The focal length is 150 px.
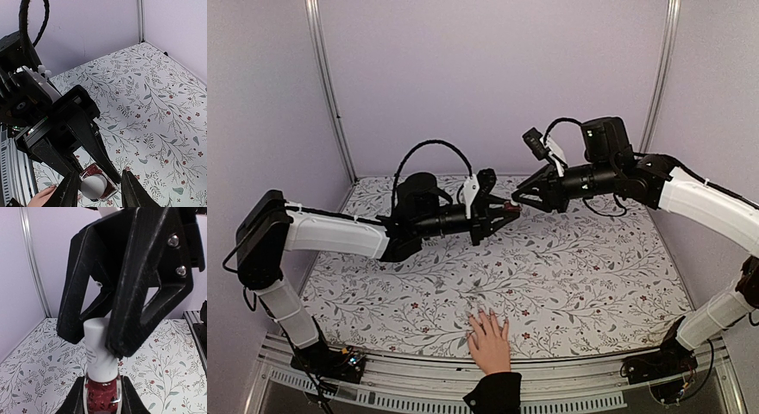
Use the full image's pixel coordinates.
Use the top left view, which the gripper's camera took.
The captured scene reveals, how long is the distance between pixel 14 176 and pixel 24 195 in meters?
0.08

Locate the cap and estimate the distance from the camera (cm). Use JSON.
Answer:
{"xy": [93, 186], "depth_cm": 8.2}

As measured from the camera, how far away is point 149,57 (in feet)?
2.18

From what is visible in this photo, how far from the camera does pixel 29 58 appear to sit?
3.86 inches

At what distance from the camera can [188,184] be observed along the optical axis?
0.999 ft

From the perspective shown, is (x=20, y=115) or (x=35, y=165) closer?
(x=20, y=115)

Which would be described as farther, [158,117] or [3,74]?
[158,117]

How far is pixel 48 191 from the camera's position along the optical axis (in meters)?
0.34

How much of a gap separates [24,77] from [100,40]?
729 mm

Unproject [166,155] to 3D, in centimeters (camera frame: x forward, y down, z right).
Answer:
(37.1, 14.4, 17.9)

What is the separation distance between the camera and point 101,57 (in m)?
0.72

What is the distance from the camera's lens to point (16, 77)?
0.235 ft

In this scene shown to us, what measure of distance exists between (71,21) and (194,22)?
1.737 feet

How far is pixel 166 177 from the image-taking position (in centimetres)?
33.3

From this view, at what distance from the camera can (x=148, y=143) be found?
40.4cm

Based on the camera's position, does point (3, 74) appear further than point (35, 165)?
No

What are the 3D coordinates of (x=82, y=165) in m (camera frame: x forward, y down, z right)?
(0.391, 0.178, -0.058)

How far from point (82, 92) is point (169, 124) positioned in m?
0.37
